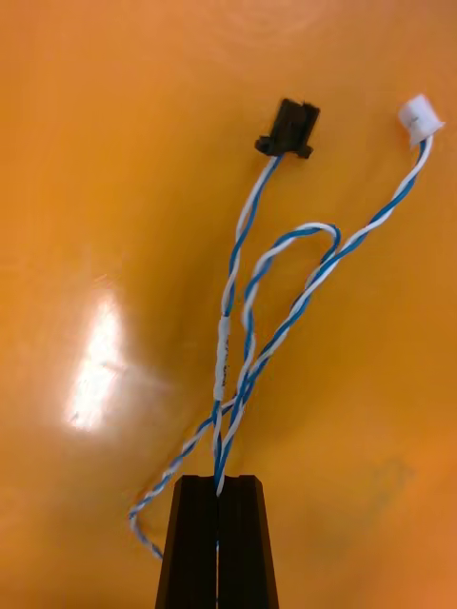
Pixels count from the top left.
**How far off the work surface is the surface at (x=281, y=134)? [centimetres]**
Its height is 0.0 centimetres.

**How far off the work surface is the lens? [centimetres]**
The camera is at 9.4 centimetres.

